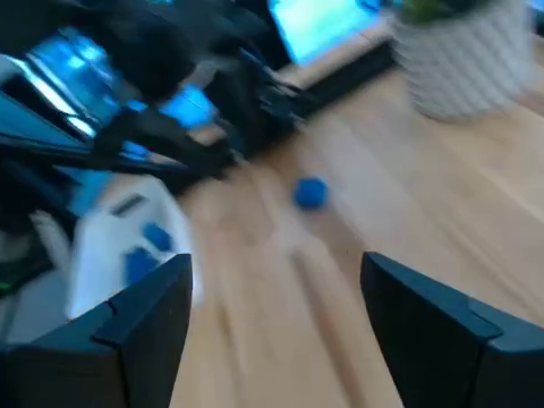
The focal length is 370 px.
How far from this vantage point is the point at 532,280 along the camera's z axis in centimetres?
32.0

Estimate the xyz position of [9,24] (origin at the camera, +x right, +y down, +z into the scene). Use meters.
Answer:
(-0.152, -0.104, 0.200)

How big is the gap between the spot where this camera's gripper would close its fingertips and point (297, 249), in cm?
33.9

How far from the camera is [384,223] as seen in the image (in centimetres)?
41.8

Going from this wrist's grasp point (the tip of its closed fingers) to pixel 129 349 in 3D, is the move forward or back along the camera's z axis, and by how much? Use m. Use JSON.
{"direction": "back", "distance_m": 0.049}

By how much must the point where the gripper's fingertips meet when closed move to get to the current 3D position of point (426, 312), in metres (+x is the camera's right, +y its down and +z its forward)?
(0.028, 0.003, -0.034)

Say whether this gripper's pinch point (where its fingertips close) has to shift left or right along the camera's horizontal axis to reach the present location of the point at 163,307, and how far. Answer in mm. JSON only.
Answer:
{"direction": "left", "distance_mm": 26}

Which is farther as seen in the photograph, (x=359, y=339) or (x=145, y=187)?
(x=145, y=187)

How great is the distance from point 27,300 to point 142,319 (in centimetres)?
70.7

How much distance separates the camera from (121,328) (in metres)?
0.062

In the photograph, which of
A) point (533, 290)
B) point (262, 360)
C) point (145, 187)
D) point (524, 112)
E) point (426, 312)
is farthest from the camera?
point (145, 187)

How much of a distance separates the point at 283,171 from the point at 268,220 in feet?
0.298

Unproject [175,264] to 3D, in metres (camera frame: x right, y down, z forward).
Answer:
(-0.026, 0.016, 0.095)

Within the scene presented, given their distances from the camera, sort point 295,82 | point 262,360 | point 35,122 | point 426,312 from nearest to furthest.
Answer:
point 426,312, point 262,360, point 295,82, point 35,122

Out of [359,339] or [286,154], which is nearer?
[359,339]

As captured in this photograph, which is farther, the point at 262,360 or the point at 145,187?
the point at 145,187

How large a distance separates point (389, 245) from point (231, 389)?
8.61 inches

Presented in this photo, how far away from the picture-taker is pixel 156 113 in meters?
0.255

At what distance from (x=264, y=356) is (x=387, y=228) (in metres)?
0.189

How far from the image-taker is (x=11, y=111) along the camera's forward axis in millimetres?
2916

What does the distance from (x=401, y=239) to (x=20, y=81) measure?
3734 mm

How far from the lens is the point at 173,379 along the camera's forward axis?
86 millimetres

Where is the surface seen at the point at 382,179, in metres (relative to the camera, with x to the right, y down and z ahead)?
(0.134, -0.030, 0.461)

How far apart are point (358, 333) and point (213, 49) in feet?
0.916

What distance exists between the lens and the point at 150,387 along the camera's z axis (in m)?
0.071

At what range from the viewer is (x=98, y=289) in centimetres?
47.3

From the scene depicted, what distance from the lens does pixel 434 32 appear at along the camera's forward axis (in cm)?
38.9
